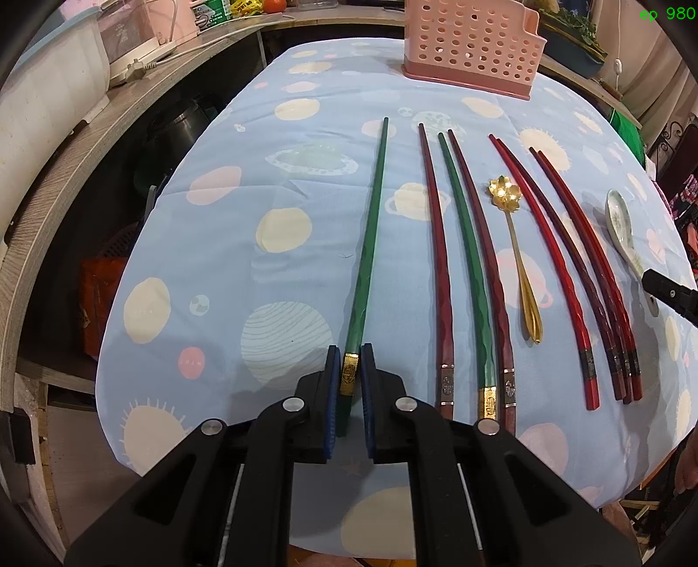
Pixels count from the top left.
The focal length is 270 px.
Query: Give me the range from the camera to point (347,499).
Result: 3.8in
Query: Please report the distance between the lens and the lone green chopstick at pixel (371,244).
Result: 6.0in
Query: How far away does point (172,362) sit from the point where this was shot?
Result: 4.9in
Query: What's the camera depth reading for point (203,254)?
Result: 6.1in
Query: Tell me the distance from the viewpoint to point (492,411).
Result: 4.3in
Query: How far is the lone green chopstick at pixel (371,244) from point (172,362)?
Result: 5.3in
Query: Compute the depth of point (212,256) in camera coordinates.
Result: 6.1in
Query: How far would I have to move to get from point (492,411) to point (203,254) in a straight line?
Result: 7.5in
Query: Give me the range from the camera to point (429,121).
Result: 8.1in
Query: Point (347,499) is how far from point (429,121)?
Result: 11.1in
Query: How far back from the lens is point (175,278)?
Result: 5.8in
